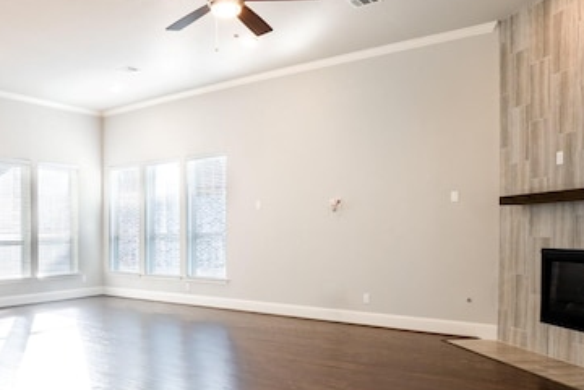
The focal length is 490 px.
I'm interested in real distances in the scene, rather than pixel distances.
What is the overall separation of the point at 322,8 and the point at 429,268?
3101 millimetres

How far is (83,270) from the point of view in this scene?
8594 millimetres

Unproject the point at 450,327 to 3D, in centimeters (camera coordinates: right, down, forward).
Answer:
(176, 152, 583)

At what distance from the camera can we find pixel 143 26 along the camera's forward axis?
17.8 feet

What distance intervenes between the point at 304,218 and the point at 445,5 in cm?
296

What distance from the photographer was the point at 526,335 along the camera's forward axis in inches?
205

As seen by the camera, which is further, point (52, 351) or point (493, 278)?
point (493, 278)

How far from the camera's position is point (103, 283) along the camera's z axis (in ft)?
29.3

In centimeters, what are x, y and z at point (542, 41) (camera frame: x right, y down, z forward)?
(234, -143, 533)

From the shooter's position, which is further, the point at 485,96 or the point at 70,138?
the point at 70,138

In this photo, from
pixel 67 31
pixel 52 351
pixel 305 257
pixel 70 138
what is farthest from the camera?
pixel 70 138

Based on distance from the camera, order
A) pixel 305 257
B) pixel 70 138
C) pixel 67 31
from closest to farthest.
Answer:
pixel 67 31, pixel 305 257, pixel 70 138

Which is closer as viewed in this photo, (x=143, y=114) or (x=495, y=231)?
(x=495, y=231)

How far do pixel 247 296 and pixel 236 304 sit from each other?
0.24 m

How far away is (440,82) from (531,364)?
319 cm

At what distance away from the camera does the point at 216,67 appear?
699cm

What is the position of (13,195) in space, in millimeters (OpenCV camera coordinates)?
(-4575, 0, 7594)

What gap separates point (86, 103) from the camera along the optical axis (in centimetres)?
850

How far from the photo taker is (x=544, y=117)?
522 cm

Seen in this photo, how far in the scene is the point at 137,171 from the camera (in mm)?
8640

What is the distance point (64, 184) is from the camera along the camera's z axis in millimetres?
8434

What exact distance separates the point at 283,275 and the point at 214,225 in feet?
4.84

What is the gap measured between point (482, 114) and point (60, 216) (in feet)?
22.1
